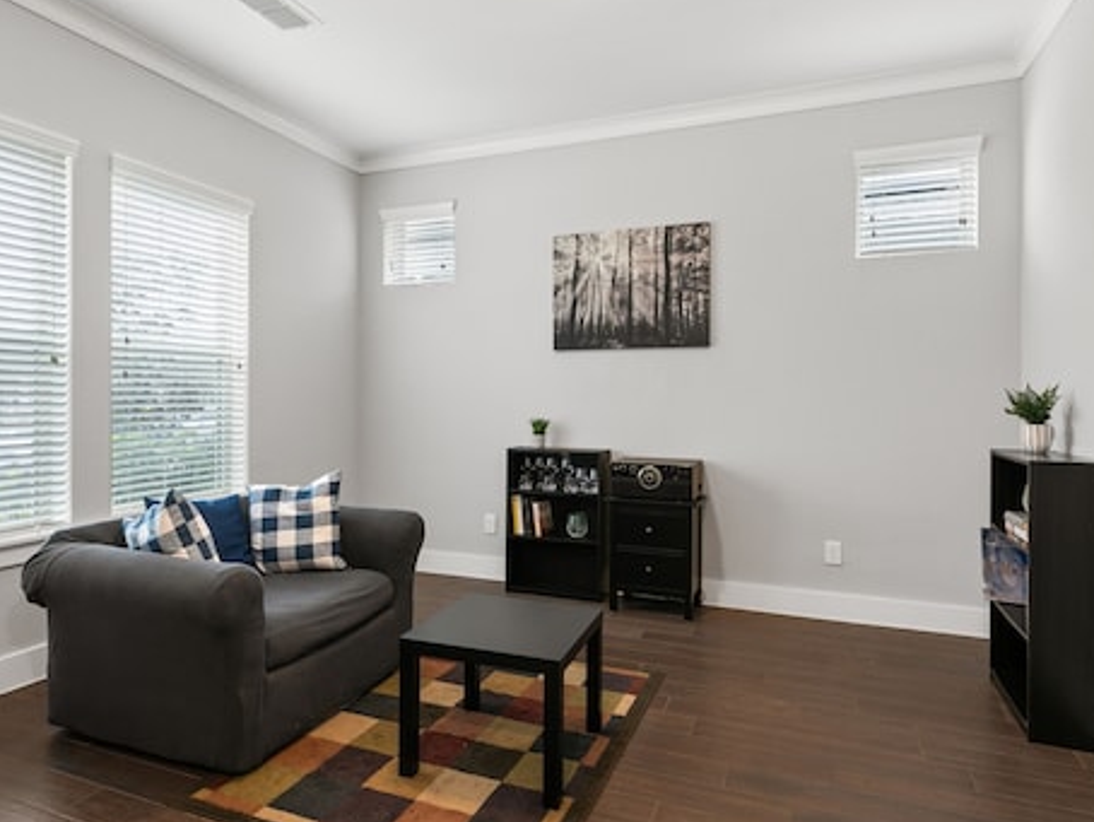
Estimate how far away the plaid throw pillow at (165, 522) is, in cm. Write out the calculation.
Endpoints: (124, 525), (214, 540)
True size: about 35.6 cm
Size in pixels = sqrt((214 - 124)^2 + (540 - 525)^2) = 91 px
Focal length: about 710 px
Depth = focal length * true size / size in pixels = 710 * 35.6 / 91 = 277.8 cm
